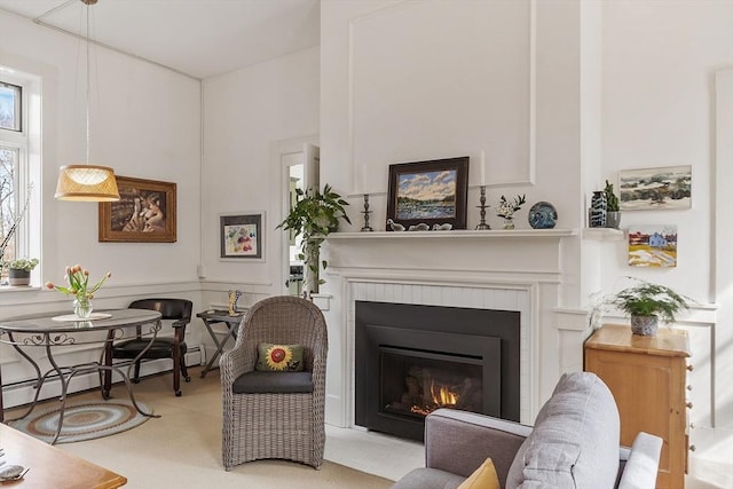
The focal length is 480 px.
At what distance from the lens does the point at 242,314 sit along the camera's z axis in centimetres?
478

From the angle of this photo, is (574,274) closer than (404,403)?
Yes

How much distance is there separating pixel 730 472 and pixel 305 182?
3.48 metres

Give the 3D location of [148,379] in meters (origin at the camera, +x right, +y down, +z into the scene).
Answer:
(-2.22, 1.38, 4.85)

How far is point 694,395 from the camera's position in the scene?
123 inches

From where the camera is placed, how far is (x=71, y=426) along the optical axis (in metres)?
3.53

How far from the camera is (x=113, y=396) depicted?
4.29 metres

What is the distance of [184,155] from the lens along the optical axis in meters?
5.39

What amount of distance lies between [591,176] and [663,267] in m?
0.80

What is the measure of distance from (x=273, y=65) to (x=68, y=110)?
1.98 meters

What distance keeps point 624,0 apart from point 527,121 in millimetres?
1314

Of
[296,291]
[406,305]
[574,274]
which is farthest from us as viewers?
[296,291]

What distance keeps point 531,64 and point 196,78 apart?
13.2 feet

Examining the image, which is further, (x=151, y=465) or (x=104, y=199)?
(x=104, y=199)

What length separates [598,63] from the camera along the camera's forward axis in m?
3.33

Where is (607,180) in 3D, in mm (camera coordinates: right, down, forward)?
(1708, -454, 3373)

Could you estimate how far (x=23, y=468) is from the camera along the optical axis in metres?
1.81

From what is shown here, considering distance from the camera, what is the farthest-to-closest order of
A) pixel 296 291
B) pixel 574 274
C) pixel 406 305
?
pixel 296 291 > pixel 406 305 > pixel 574 274

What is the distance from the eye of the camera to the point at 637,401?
2535 millimetres

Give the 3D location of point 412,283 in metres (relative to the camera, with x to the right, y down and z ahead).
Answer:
(0.32, 0.27, 3.30)

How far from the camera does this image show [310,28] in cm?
435

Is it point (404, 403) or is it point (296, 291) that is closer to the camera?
point (404, 403)

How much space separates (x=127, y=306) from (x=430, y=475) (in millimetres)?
3979
